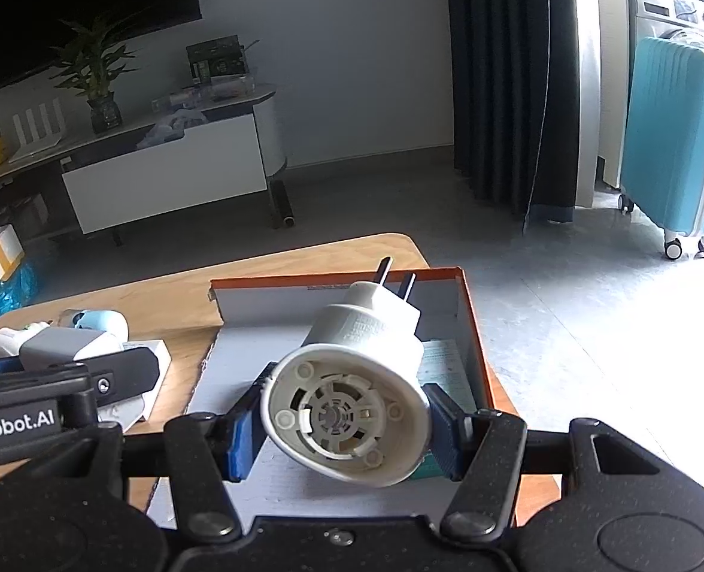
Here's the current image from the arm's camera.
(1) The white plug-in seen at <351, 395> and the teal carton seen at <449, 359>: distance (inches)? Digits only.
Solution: 7.5
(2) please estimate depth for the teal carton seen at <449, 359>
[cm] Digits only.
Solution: 29.6
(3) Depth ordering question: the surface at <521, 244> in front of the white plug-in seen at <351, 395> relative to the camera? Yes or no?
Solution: no
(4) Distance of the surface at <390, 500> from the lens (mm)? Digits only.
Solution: 246
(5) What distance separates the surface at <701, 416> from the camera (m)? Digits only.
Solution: 0.636
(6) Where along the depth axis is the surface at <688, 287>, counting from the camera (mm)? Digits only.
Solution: 939
